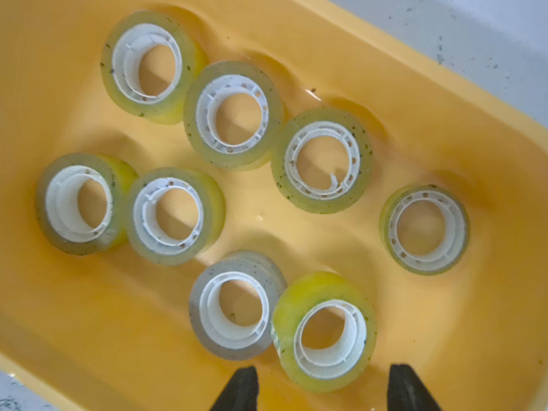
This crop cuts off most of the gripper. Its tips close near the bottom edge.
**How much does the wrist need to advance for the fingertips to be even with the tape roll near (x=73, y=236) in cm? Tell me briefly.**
I'd say 7.9 centimetres.

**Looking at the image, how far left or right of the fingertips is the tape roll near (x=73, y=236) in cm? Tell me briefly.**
I'd say 12.6 centimetres left.

